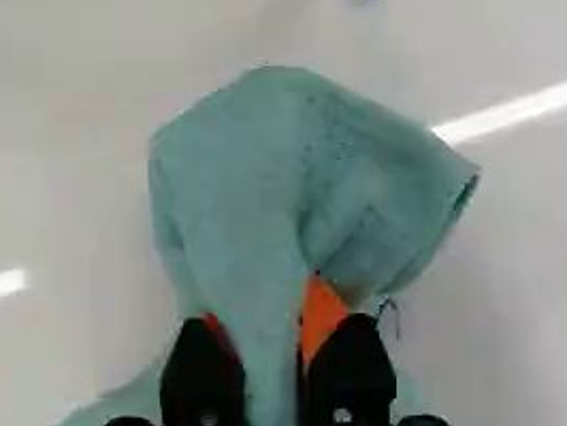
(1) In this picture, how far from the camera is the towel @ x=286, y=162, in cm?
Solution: 14.3
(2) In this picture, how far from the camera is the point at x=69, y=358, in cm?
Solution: 25.8
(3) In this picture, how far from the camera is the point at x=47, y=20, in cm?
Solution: 32.8
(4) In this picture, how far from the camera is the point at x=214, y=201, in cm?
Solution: 14.0
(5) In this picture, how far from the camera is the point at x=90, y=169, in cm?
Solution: 29.1
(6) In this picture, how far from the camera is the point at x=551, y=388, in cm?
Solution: 23.4
